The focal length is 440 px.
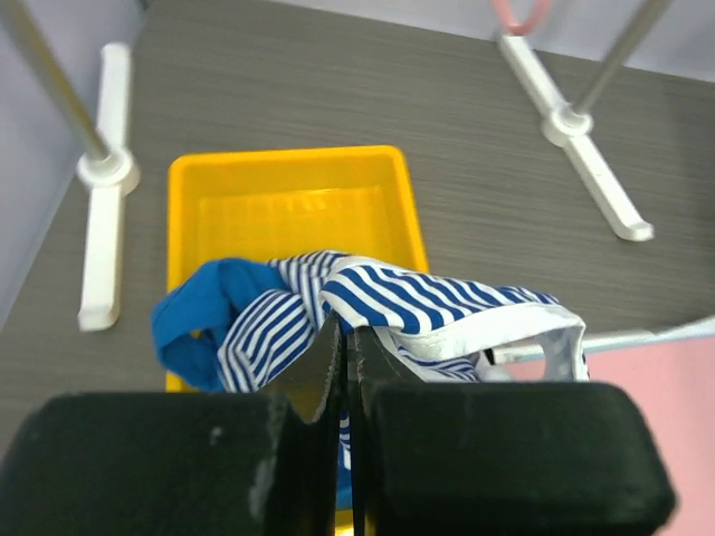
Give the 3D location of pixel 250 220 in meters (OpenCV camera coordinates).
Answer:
(-0.123, -0.057, 0.500)

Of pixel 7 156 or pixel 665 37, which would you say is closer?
pixel 7 156

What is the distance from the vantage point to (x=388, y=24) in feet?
2.168

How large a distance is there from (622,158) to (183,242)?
1.902 ft

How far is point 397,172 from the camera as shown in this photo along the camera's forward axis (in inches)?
18.75

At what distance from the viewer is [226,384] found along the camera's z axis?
35.0 cm

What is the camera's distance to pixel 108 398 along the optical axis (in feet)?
0.113

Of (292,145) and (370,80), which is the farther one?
(370,80)

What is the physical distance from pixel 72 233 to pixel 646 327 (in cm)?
65.5

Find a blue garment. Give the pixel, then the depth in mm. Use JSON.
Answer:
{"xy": [196, 324], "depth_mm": 340}

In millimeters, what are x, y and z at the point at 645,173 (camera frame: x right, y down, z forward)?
(393, -133, 595)

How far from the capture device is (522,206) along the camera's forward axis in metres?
0.551

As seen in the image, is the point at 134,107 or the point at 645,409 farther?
the point at 134,107

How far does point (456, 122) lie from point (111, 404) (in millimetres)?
619

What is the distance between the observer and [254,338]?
1.118 feet

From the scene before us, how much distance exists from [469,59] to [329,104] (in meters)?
0.234

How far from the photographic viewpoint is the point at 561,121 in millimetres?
580

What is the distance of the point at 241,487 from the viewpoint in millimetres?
31
